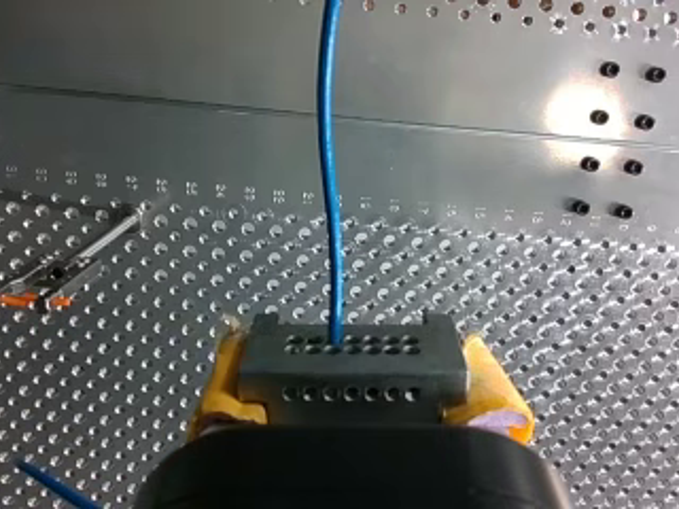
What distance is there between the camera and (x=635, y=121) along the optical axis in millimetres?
425

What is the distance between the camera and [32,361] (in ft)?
1.55

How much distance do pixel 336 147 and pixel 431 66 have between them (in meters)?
0.08

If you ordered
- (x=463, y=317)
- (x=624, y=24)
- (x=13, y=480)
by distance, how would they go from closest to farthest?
(x=624, y=24), (x=463, y=317), (x=13, y=480)

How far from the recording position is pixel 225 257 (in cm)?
45.1

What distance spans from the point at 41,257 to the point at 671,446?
49.3 cm

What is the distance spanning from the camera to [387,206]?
1.448 ft

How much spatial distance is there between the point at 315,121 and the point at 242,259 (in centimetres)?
10.9

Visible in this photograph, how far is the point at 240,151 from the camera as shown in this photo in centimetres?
43.0

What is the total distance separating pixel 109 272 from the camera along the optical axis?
455mm

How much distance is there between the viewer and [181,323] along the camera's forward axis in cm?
46.5

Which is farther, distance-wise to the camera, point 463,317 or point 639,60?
point 463,317

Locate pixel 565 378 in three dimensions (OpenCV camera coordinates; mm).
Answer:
(170, 94, 479)

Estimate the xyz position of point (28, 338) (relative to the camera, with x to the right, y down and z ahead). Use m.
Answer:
(-0.227, 0.061, 0.468)

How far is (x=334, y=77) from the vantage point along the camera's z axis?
0.42m

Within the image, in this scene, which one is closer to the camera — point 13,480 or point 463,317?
point 463,317

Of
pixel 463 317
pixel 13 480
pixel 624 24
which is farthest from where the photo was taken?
pixel 13 480

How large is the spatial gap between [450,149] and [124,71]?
218 mm

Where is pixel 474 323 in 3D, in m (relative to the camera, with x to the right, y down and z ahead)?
(0.099, 0.051, 0.466)

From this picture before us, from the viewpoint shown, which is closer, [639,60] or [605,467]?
[639,60]

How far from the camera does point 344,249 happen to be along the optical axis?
1.479 feet

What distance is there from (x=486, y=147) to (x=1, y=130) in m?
0.32

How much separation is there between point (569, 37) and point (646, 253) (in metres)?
0.16
